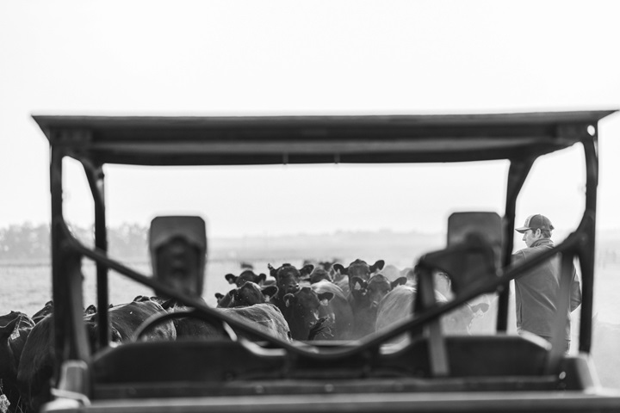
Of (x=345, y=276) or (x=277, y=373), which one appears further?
(x=345, y=276)

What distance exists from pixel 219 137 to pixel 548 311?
4.69 m

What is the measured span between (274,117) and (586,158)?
1.21 metres

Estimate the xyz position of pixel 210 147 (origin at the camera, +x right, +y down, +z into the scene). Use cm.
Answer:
(-39, -23, 366)

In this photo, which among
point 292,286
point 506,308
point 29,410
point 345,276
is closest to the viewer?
point 506,308

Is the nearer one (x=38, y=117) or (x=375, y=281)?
(x=38, y=117)

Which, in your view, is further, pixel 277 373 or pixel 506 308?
pixel 506 308

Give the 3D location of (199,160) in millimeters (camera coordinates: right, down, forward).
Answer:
(-480, -200, 4066)

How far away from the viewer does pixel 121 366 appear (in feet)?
12.1

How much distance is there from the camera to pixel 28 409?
9.21 meters

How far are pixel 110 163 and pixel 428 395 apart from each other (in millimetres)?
1928

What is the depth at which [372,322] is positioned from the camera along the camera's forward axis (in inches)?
662

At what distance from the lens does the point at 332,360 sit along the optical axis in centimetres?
330

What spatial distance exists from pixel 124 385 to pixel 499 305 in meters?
1.84

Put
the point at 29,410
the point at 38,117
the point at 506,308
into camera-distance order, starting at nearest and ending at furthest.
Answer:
the point at 38,117, the point at 506,308, the point at 29,410

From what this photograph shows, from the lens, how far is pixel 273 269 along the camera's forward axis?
1978 centimetres

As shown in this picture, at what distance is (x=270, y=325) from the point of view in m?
11.9

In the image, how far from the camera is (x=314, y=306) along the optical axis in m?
14.4

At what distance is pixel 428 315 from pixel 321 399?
2.10ft

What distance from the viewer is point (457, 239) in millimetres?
3766

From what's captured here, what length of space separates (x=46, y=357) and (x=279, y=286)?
868cm

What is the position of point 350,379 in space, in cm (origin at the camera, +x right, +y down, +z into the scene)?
(15, 64, 348)

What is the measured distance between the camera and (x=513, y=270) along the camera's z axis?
3.28m
